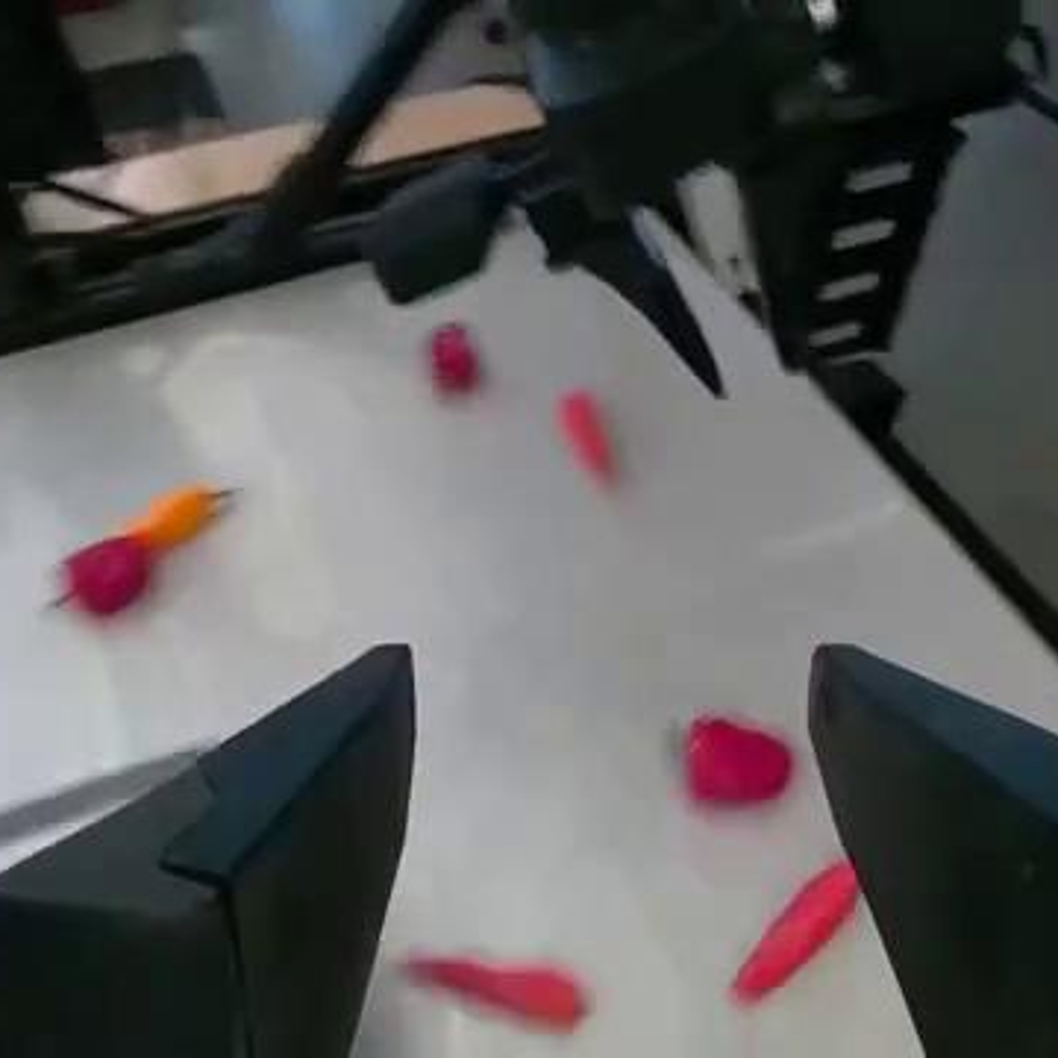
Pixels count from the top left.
Input: Which would be the incorrect pick if the instruction was 'take the one on the right in this view', the red pepper at (530, 988) or the red berry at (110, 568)?
Output: the red berry
Input: If a cloth is pulled across the picture starting from the right edge, which gets covered first: the red pepper at (530, 988) or the red berry?
Output: the red pepper
Input: If objects were handed over in order from the top of the image to the bottom, which of the red pepper at (530, 988) or the red berry would be handed over last?
Output: the red pepper
Input: If each object's y is its pixel distance from the top edge of the image, which is farther from zero, the red berry or the red pepper at (530, 988)?
Output: the red pepper
